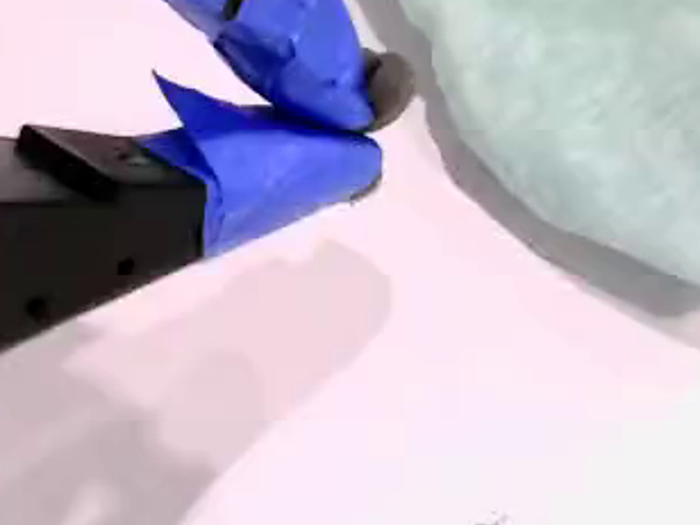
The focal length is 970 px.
Farther one, the point at x=385, y=289 or the point at x=1, y=48? -> point at x=1, y=48
Straight-line distance, the point at x=210, y=492 to the point at x=46, y=55? Give it in mm. Number only. -> 84
Is the point at x=46, y=55 further away from the camera than the point at x=103, y=451? -> yes
What distance separates the point at x=210, y=492 from the camera? Give it in mm. Number only. -> 132
Compute the depth of the point at x=153, y=419 in camera coordinates. Give it in mm. Number only. -> 137
